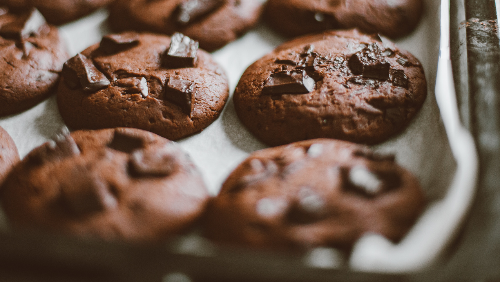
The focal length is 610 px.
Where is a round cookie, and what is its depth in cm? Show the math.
Location: (315, 196)
Edges: (208, 208), (422, 191)
Apparent span = √((422 − 208)² + (208 − 191)²) = 215 px
Actual span ≈ 6.9 cm
Distance from the camera = focal length × actual span / apparent span = 610 × 6.9 / 215 = 19.6 cm
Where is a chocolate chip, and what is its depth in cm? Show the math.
Location: (86, 192)
Edges: (62, 178), (113, 208)
Apparent span = √((113 − 62)² + (208 − 178)²) = 59 px
Actual span ≈ 1.9 cm
Distance from the camera = focal length × actual span / apparent span = 610 × 1.9 / 59 = 19.6 cm
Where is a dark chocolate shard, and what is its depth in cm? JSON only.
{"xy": [197, 6], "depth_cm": 28.8}
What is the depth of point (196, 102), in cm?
24.6
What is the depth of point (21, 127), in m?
0.254
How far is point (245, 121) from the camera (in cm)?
24.7
